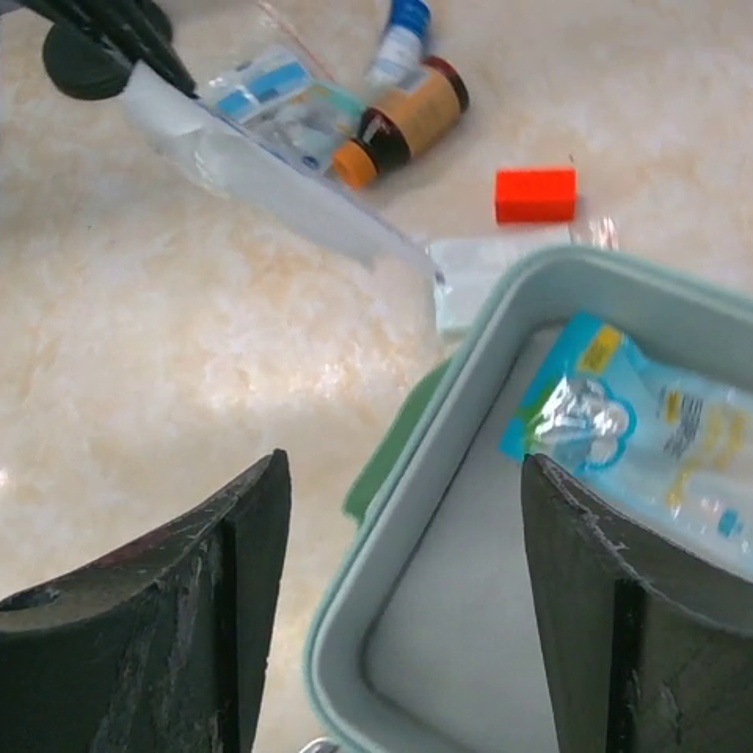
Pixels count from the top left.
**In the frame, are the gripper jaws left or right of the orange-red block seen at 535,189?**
left

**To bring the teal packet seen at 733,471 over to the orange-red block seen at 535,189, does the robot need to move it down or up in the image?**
up

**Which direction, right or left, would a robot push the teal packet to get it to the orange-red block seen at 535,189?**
left

